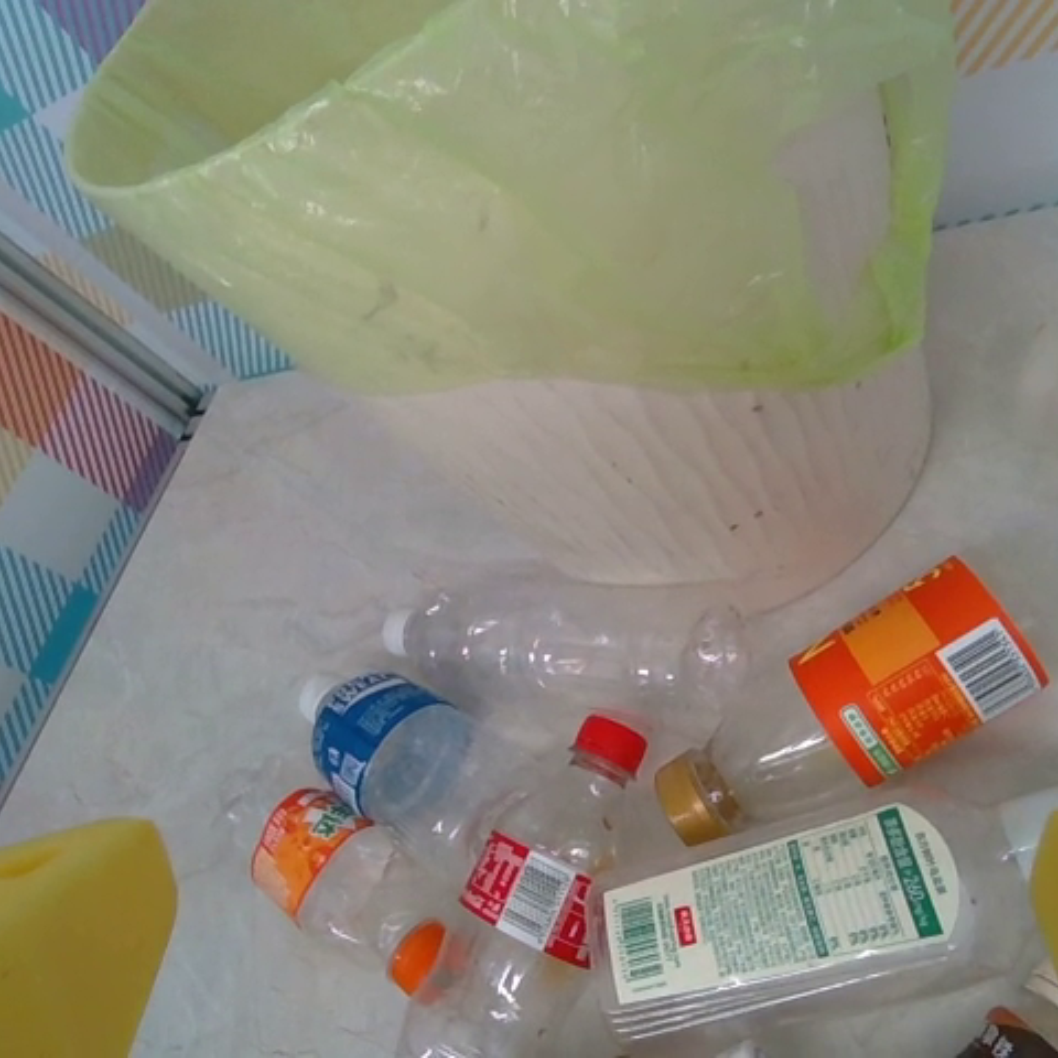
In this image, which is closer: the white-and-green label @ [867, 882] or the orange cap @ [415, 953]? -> white-and-green label
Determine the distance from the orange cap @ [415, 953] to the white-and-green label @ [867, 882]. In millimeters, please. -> 204
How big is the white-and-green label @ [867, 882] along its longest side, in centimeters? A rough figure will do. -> 12
